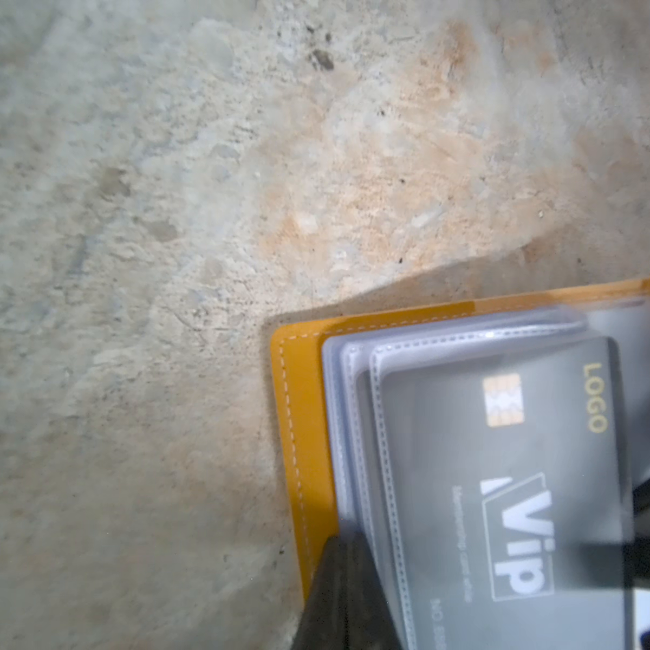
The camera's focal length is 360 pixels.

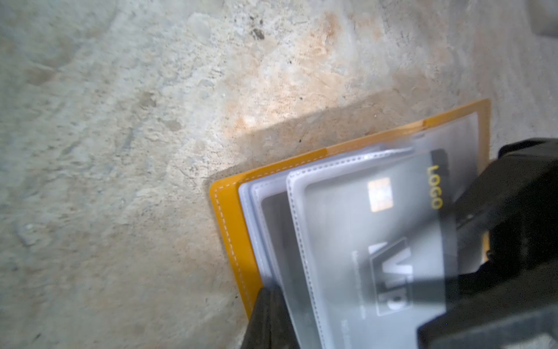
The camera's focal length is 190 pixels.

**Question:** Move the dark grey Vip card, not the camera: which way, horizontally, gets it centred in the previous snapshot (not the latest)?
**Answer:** Left

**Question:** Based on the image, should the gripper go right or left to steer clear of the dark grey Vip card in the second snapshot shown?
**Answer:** Left

